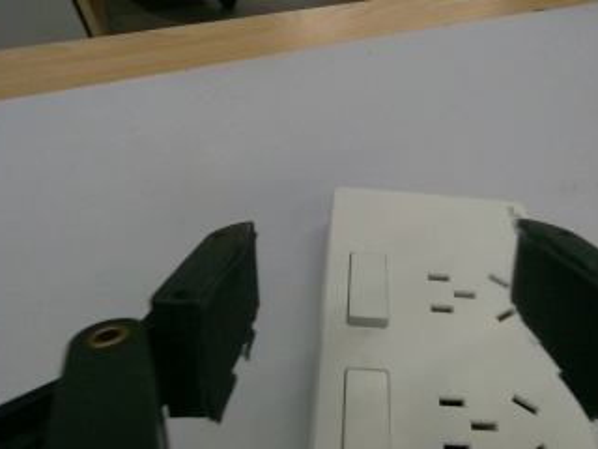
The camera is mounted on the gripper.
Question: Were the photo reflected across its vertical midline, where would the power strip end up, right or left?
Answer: Left.

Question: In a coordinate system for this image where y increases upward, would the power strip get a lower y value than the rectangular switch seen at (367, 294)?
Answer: Yes.

